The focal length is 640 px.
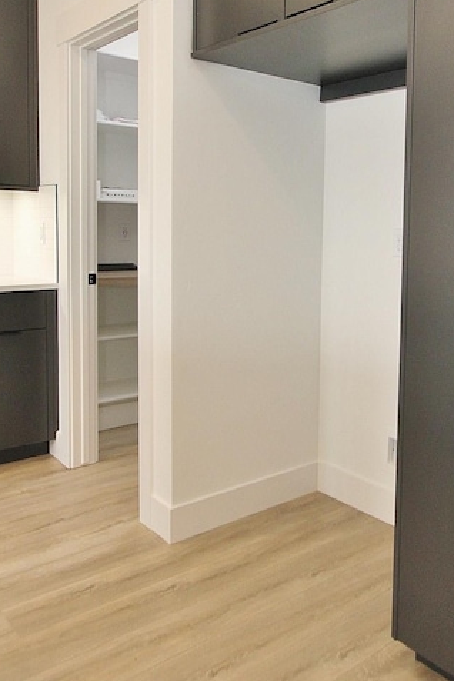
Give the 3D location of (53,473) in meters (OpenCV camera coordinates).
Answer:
(-0.84, 0.64, 3.48)

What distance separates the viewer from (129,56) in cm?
435

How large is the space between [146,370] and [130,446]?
128cm

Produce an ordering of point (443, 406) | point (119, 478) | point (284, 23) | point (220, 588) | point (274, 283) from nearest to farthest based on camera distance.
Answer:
1. point (443, 406)
2. point (284, 23)
3. point (220, 588)
4. point (274, 283)
5. point (119, 478)

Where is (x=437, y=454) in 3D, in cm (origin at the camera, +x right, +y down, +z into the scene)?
(56, 30, 169)

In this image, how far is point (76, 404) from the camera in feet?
11.5

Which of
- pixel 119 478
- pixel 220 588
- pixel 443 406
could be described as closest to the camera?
pixel 443 406

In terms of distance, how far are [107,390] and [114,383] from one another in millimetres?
63

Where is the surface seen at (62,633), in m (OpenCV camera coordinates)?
(-0.48, 0.87, 2.17)

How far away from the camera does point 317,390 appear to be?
121 inches

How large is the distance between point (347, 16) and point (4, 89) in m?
2.23

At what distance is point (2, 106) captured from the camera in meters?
3.43

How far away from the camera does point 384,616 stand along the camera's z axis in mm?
2132

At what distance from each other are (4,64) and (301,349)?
2157 mm

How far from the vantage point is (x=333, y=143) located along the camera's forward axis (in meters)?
2.83

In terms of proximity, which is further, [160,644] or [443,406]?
[160,644]

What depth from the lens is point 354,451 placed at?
2931mm

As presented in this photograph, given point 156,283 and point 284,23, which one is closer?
point 284,23

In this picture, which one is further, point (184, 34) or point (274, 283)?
point (274, 283)

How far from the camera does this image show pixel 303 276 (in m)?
2.91

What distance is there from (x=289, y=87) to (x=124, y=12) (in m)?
0.75

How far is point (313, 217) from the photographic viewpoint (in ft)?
9.51

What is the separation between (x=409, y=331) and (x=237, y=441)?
129 cm
